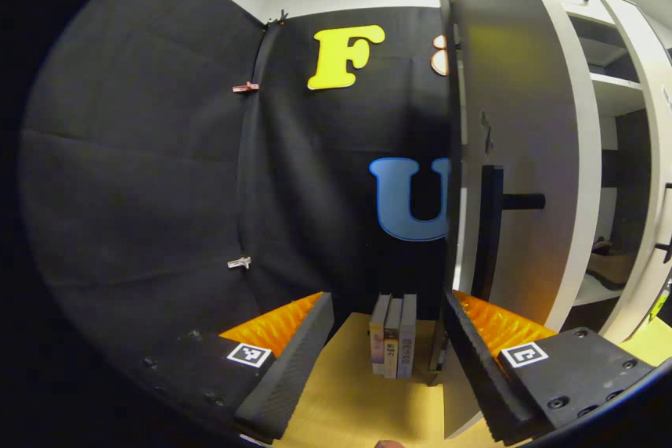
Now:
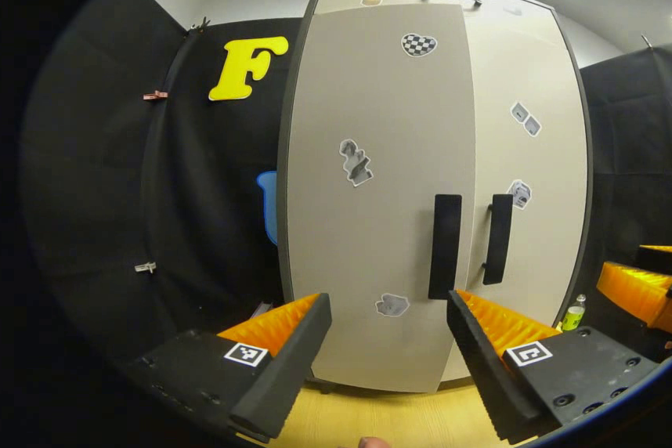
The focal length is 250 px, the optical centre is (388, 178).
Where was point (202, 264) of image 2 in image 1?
[304, 256]
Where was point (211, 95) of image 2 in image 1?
[310, 84]
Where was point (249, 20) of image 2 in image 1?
[332, 11]
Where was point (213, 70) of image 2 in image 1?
[307, 59]
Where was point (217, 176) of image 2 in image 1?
[325, 166]
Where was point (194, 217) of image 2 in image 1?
[298, 209]
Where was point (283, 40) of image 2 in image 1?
[378, 28]
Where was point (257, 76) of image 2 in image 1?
[358, 64]
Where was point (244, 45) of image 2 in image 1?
[337, 34]
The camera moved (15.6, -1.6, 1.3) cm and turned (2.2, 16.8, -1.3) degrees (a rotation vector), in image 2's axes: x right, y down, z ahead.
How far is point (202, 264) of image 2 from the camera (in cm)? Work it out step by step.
In image 1: (304, 256)
Lens distortion: too large to triangulate
Depth by eye ≈ 72.7 cm
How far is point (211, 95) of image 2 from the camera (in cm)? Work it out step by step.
In image 1: (310, 84)
Lens distortion: too large to triangulate
Depth by eye ≈ 74.5 cm
